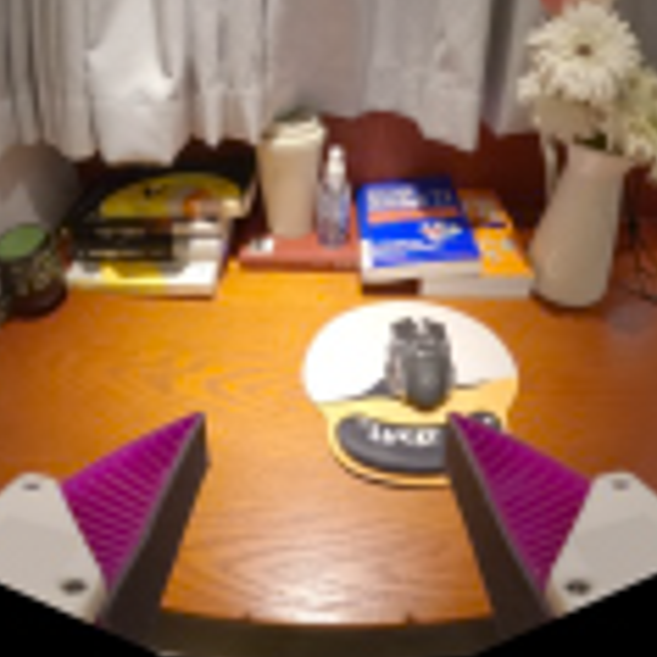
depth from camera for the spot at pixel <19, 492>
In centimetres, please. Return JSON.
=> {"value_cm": 9.4}
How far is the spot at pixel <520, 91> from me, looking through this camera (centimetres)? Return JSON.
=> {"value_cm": 45.1}
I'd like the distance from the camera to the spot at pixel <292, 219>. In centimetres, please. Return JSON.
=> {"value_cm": 64.4}
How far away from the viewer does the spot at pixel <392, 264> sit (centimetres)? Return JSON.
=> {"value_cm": 58.4}
